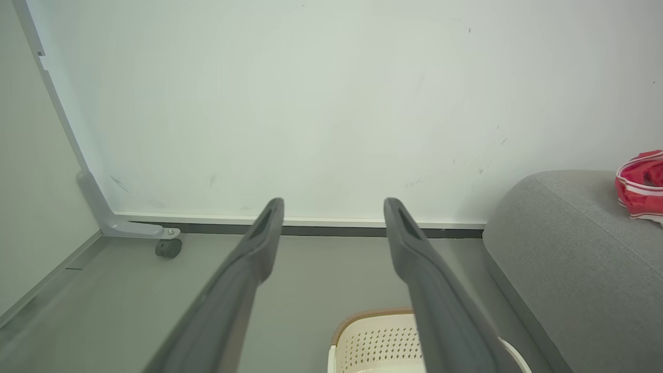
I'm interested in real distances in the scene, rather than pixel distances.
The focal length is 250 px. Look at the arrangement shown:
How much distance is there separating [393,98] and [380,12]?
6.93 inches

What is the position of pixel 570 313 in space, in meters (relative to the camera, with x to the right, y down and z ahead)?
(0.427, 0.210, 0.424)

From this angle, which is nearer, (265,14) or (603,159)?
(265,14)

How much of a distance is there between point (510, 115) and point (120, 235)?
1.078m

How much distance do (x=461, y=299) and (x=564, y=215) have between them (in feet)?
1.902

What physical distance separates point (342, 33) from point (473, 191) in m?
0.564

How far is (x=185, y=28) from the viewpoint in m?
0.496

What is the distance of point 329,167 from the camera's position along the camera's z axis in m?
0.679

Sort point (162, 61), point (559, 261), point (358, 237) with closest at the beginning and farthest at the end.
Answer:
point (559, 261)
point (162, 61)
point (358, 237)

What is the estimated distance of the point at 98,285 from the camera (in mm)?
590

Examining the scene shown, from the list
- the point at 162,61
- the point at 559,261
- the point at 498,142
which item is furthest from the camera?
the point at 498,142

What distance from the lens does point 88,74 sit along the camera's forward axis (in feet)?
1.727

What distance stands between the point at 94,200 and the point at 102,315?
0.282m

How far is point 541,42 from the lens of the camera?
0.537 meters

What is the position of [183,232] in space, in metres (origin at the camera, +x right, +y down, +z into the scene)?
(-0.460, 0.110, 0.754)

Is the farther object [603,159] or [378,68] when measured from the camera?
[603,159]

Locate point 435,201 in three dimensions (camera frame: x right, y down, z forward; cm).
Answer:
(31.1, 1.3, 75.2)

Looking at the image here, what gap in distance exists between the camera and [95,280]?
600 millimetres

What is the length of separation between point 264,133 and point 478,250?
737 millimetres

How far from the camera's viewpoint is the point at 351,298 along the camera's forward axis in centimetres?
63.2

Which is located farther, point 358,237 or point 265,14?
point 358,237

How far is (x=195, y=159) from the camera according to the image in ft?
2.116

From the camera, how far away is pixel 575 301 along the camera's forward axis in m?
0.418
